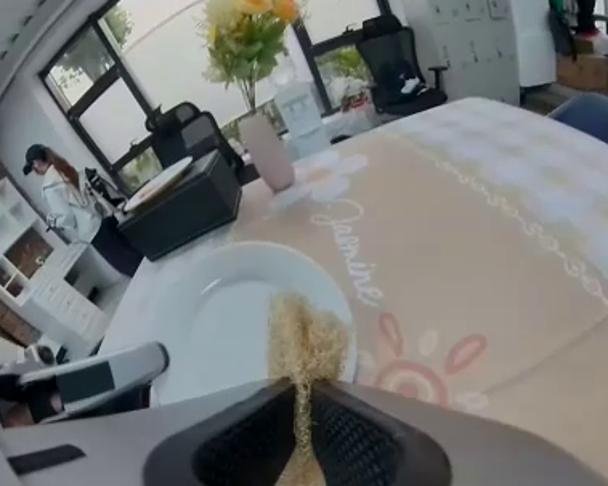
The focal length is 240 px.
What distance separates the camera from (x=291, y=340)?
102mm

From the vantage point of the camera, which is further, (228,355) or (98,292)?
(98,292)

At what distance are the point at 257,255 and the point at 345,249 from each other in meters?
0.100

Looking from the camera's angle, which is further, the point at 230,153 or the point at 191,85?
the point at 191,85

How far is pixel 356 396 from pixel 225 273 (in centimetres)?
13.3

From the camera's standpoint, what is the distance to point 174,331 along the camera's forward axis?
0.162 metres

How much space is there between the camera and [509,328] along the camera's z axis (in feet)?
0.404

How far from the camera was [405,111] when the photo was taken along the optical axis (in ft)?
5.549

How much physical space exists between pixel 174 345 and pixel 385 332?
6.12 inches

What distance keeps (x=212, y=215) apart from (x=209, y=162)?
0.088m

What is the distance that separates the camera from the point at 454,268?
17.4 centimetres

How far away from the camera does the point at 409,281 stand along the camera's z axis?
18.3 centimetres

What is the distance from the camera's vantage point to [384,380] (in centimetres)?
13.6

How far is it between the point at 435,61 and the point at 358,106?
771 millimetres

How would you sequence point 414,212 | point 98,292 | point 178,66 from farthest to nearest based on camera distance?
1. point 98,292
2. point 178,66
3. point 414,212

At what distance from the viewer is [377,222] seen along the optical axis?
0.828ft

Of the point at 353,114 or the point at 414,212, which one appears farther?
the point at 353,114

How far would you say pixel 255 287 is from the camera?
176 millimetres

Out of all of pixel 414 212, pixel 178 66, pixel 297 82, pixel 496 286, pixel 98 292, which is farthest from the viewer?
pixel 98 292

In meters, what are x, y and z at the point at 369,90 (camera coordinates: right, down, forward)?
(0.556, -1.313, 1.865)

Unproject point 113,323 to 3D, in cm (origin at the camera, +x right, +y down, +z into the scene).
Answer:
(-31.6, 12.8, 32.6)

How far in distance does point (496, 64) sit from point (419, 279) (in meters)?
2.643

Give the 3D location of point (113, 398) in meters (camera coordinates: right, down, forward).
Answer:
(-0.125, 0.099, 0.114)
